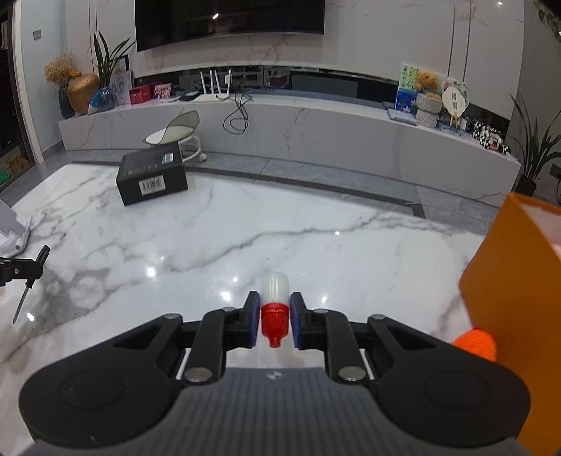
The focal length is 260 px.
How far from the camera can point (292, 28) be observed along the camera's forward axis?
103.6 centimetres

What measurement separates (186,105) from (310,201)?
131.9 centimetres

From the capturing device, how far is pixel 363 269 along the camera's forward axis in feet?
0.83

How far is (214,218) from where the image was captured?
0.32 m

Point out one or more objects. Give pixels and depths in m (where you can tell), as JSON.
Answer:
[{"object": "orange container", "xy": [515, 280]}, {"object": "small bottle", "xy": [275, 308], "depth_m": 0.125}]

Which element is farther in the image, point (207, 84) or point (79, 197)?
point (207, 84)

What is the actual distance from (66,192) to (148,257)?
0.31 meters

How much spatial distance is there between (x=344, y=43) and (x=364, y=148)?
0.62 meters

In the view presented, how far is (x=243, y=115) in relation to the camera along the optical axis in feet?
4.18

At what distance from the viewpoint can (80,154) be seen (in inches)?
65.45

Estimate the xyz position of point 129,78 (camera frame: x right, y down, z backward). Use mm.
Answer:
(-1095, -1178, -1474)

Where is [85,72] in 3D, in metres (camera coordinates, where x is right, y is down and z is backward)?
(-1.650, -1.416, -1.474)

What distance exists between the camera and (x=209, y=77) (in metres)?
1.36

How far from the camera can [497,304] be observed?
6.35 inches

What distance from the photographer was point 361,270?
0.25 m

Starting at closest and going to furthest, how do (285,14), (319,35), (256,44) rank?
1. (285,14)
2. (319,35)
3. (256,44)

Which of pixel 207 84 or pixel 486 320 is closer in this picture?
pixel 486 320

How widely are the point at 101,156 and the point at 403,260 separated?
2.01m
